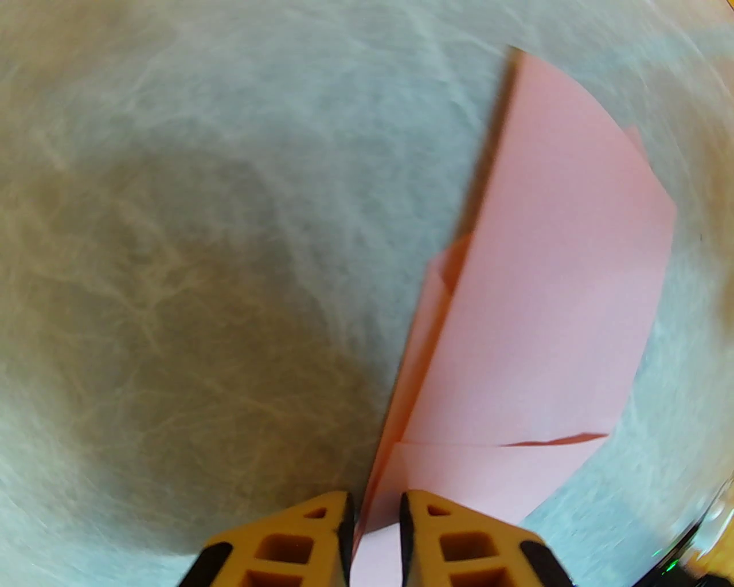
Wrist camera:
the point at (541,514) minus the point at (528,85) depth (mm) = 40
lens-to-point at (190,312) distance (mm) = 70
the point at (573,502) / the point at (541,514) distance (mm) = 21
